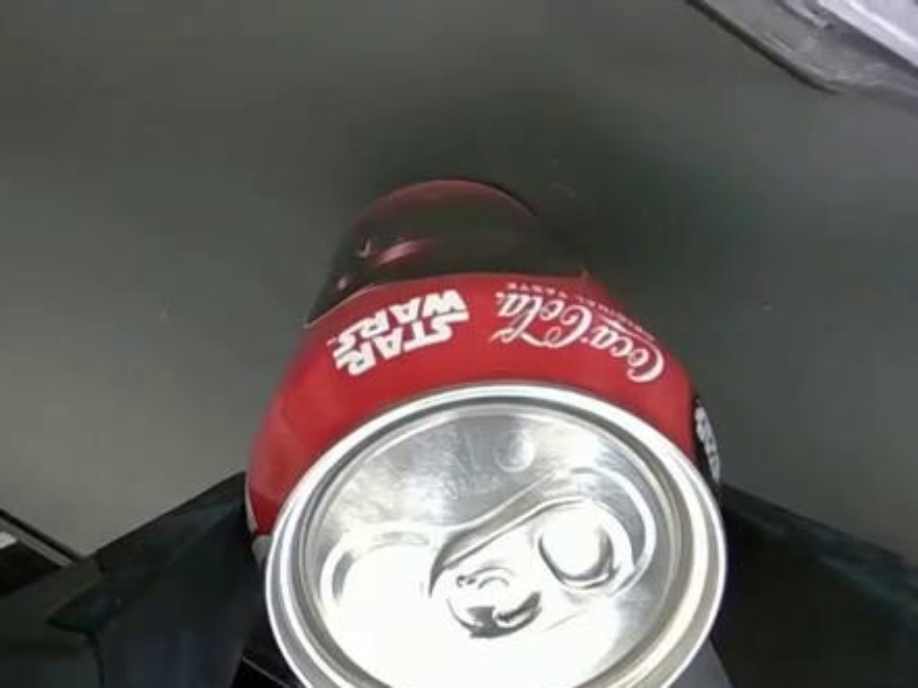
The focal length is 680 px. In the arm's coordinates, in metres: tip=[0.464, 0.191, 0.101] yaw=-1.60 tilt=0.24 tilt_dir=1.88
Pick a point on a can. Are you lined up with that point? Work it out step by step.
Can: pixel (484, 466)
Going straight down, the gripper lands at: (475, 495)
Offset right in the picture ≈ 0.004 m
Offset up in the picture ≈ 0.017 m
Picture right, in the arm's axes = (cos(yaw), sin(yaw)) = (cos(-1.60), sin(-1.60)) = (-0.029, -1.000)
Picture up, in the arm's axes = (-sin(yaw), cos(yaw)) = (1.000, -0.029)
Move = offset right * picture right + offset up * picture up = 0.004 * (-0.029, -1.000) + 0.017 * (1.000, -0.029) = (0.017, -0.004) m
New position = tip + move = (0.464, 0.191) + (0.017, -0.004) = (0.481, 0.187) m
Distance to move = sqrt(0.017^2 + (-0.004)^2) = 0.017 m
Lined up (within 0.02 m)? 0.017 < 0.02, so yes
